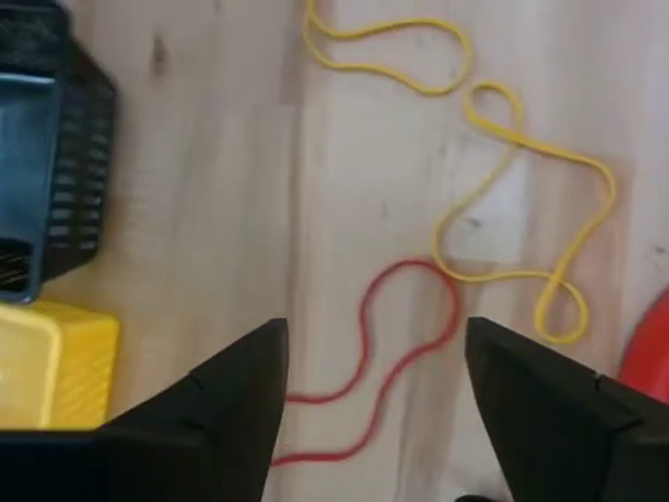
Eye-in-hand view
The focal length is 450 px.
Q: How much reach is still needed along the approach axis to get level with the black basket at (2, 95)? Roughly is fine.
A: 14 centimeters
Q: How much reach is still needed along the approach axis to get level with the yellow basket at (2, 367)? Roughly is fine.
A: 9 centimeters
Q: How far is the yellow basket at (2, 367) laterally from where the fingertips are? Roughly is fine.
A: Left by 18 centimeters
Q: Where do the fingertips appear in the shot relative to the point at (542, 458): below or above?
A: Above
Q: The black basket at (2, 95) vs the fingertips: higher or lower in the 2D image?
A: Higher
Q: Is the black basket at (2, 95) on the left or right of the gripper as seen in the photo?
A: Left
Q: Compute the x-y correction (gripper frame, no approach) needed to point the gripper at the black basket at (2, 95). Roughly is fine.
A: Left by 18 centimeters / up by 5 centimeters
